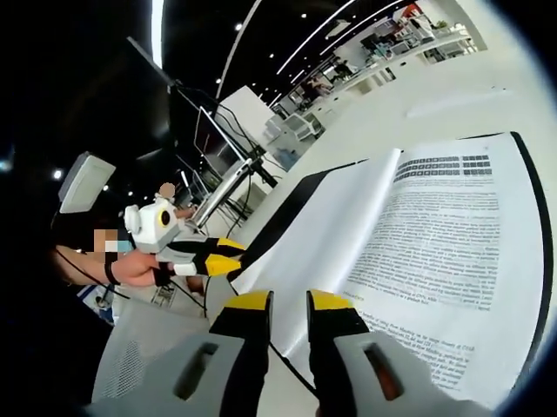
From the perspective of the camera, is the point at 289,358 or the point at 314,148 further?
the point at 314,148

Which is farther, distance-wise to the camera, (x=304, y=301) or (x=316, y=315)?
(x=304, y=301)

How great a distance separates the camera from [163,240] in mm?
226

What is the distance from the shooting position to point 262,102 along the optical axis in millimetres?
4187

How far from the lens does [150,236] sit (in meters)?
0.207

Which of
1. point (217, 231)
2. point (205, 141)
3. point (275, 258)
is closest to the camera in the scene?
point (275, 258)

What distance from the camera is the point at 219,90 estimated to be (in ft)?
11.510

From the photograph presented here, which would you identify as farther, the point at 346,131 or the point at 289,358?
the point at 346,131

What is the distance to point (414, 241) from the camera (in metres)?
0.125

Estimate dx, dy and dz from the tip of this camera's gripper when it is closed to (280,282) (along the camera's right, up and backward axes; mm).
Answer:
(-11, -31, -105)

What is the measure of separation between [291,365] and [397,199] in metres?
0.199

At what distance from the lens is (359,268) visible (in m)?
0.152

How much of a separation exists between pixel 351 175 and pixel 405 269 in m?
0.215

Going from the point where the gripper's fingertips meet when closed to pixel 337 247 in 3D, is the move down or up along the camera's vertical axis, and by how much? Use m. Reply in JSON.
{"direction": "up", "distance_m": 0.023}

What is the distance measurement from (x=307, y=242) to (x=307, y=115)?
3.235 metres

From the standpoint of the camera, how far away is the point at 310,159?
1.906ft

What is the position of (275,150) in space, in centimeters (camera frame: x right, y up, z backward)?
(-23.3, 142.5, -405.8)

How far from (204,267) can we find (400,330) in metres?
0.235

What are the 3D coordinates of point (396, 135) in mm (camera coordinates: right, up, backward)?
(212, 149, -283)

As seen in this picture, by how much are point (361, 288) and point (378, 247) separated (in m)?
0.042

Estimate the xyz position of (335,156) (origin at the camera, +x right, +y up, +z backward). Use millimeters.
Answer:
(124, 139, -432)

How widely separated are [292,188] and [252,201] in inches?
72.66

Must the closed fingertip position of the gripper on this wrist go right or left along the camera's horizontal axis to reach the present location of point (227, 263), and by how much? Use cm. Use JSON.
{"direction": "left", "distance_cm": 8.4}

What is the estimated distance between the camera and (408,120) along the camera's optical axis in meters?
0.285

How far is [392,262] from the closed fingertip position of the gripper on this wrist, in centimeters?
8.7

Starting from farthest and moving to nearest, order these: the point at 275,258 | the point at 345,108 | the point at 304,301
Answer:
the point at 345,108
the point at 275,258
the point at 304,301

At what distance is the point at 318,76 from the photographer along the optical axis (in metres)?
4.045
